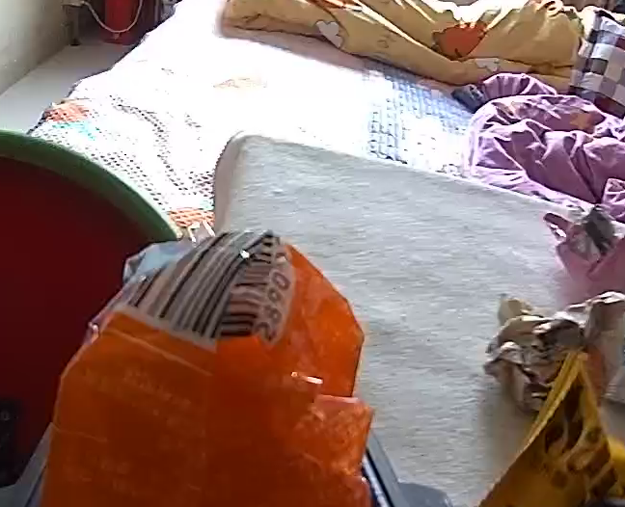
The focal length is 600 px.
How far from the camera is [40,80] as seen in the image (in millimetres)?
2190

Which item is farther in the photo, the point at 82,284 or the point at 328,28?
the point at 328,28

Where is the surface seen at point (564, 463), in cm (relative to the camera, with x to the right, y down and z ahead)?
(6.7, 5.2, 13.7)

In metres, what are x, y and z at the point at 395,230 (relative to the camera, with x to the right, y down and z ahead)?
(0.053, -0.015, 0.375)

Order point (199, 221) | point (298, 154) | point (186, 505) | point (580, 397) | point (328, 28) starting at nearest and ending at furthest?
point (186, 505) < point (580, 397) < point (298, 154) < point (199, 221) < point (328, 28)

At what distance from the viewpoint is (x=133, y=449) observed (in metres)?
0.075

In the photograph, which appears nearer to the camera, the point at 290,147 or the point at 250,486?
the point at 250,486

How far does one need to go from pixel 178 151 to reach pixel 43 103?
1356 millimetres

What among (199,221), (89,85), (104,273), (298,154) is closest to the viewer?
(104,273)

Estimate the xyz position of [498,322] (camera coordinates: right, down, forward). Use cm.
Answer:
(10.8, 3.8, 33.0)

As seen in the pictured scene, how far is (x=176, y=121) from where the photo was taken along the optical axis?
1095 millimetres

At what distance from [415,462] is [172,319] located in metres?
0.190

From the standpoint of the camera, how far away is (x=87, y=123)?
3.299 feet

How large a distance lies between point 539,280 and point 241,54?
126.1 cm

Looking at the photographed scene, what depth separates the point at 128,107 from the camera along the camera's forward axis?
1098mm

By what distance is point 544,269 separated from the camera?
38.5cm

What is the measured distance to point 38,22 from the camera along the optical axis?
220.3 cm

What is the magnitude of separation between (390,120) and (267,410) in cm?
131.5

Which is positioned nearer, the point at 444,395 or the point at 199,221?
the point at 444,395

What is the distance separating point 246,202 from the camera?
361mm

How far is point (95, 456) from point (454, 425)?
21.8cm

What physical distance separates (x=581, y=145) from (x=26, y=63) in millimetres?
2127

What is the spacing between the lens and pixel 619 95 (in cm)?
155.9
